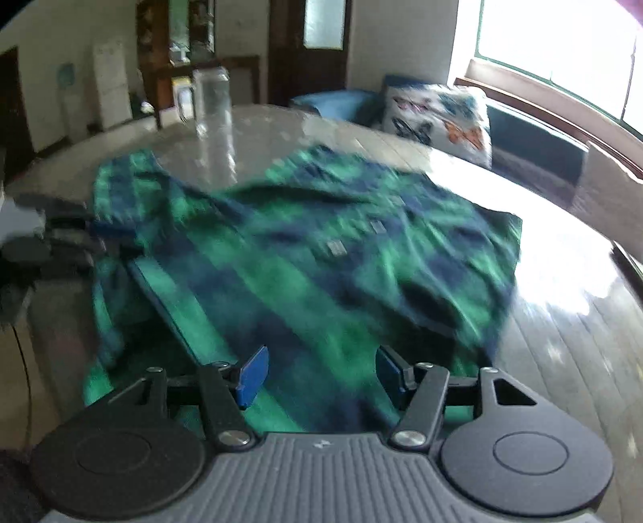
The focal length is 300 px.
Input: Is pixel (290,379) less than 400 millimeters away from where the picture was taken? Reply YES or NO.
Output: YES
Input: Please report the distance between the lens and pixel (227,84). (in mm)
Output: 495 millimeters
Input: distance pixel (227,84) and pixel (214,140)
(in mm)
Output: 129 millimeters
Input: Let me check the distance from pixel (316,37) to pixel (426,201). (in mm)
Output: 2709 millimeters
Input: How far off is pixel (91,245) from whoever took this picture, in mm?
Output: 196 millimeters
